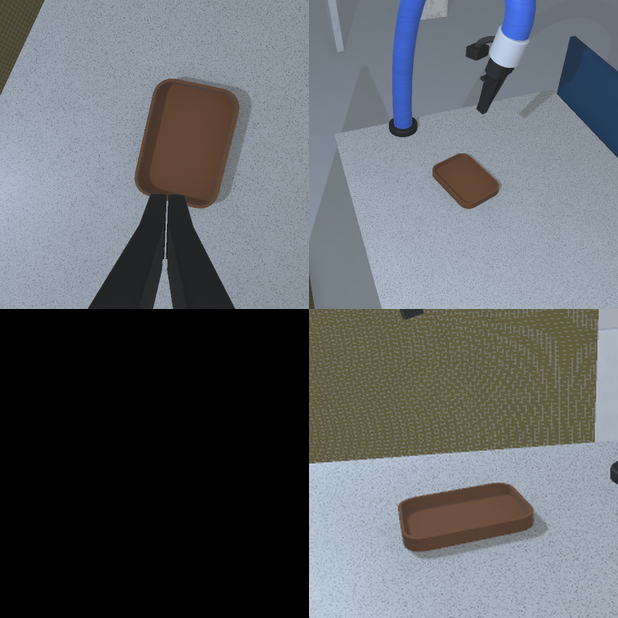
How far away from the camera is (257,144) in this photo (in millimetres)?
371

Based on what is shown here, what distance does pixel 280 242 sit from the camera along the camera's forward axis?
37.1 cm

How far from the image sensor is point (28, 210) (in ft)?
1.411

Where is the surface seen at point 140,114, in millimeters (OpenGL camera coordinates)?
(-19, 64, -396)

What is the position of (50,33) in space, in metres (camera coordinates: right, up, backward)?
(-0.164, 0.194, -0.413)

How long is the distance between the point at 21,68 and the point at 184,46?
26.4cm

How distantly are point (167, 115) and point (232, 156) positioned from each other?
0.382ft

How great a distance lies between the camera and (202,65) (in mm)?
379

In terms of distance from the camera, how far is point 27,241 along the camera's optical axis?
1.418 ft

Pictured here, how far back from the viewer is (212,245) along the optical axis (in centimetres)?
38.7

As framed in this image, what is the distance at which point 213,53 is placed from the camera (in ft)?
1.233

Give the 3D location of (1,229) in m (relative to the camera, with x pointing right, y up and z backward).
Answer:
(-0.255, -0.126, -0.439)

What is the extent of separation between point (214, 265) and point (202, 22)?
0.370 metres

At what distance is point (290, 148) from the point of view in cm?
36.4

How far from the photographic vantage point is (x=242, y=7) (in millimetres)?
367
